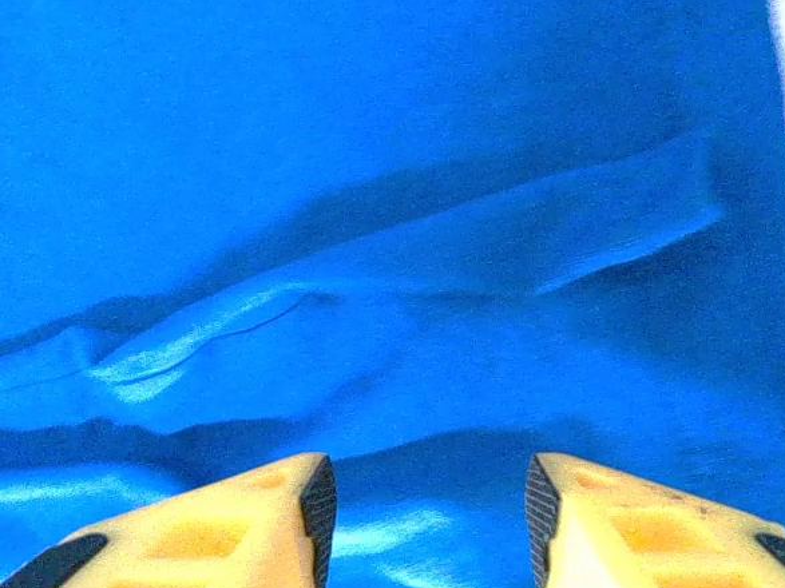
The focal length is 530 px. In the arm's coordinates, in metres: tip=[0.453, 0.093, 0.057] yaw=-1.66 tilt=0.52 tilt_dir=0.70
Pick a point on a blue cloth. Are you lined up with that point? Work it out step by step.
Blue cloth: at (429, 221)
Spot straight below the gripper: (489, 411)
Error right in the image ≈ -0.015 m
Error up in the image ≈ 0.046 m
Image right, in the arm's axes = (cos(yaw), sin(yaw)) = (cos(-1.66), sin(-1.66)) = (-0.089, -0.996)
Image up, in the arm's axes = (-sin(yaw), cos(yaw)) = (0.996, -0.089)
Move = error right · image right + error up · image up = -0.015 · (-0.089, -0.996) + 0.046 · (0.996, -0.089) = (0.047, 0.011) m
Goal = tip + move = (0.453, 0.093) + (0.047, 0.011) = (0.500, 0.104) m
Length of the move = √(0.047² + 0.011²) = 0.048 m
Lined up (within 0.02 m)? 0.048 ≥ 0.02, so no
